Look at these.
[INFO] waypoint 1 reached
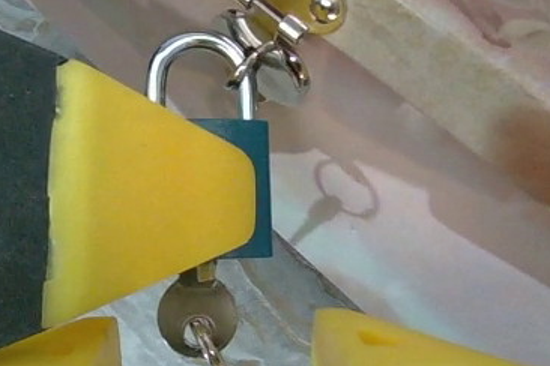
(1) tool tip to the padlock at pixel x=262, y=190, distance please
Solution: approximately 2.7 cm
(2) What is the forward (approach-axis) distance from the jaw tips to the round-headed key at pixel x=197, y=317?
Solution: approximately 0.9 cm
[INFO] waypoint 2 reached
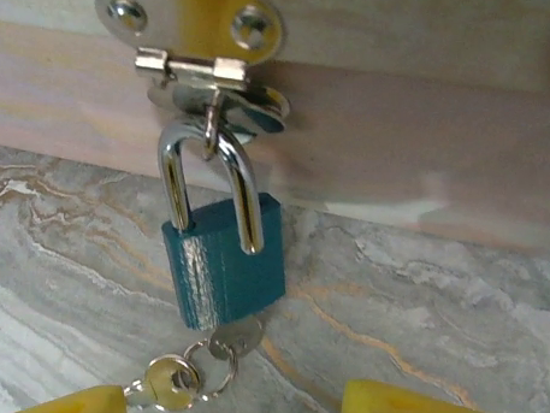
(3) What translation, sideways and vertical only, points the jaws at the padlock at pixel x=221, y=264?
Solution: left: 0.3 cm, then up: 2.1 cm
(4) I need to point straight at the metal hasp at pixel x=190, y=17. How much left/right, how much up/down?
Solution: left: 0.6 cm, then up: 7.1 cm
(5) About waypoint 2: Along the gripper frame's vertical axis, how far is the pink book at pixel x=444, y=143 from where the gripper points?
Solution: up: 5.1 cm
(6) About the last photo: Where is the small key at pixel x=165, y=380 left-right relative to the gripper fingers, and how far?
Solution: left: 1.7 cm
